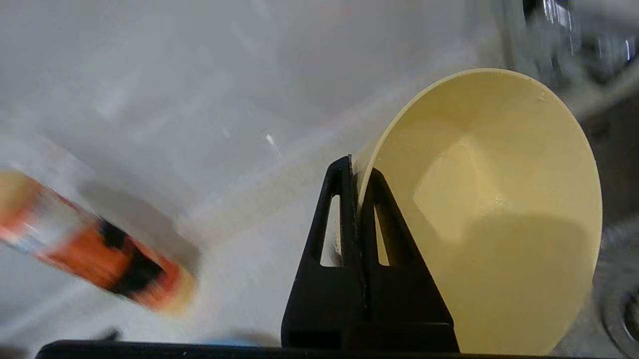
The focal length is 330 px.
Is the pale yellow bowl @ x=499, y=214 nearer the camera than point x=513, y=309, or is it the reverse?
point x=513, y=309
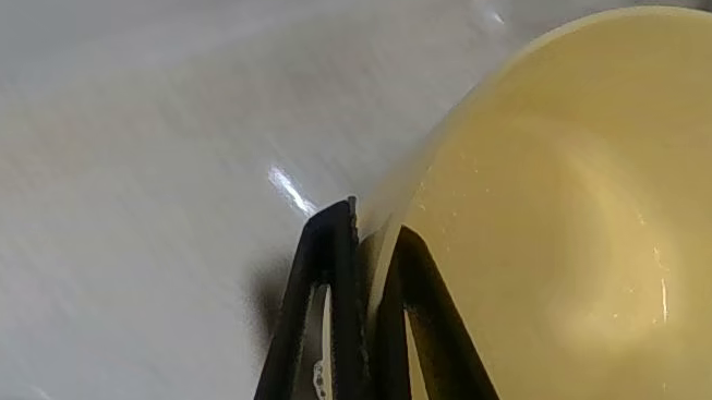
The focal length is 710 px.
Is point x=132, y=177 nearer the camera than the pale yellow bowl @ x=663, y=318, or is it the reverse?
the pale yellow bowl @ x=663, y=318
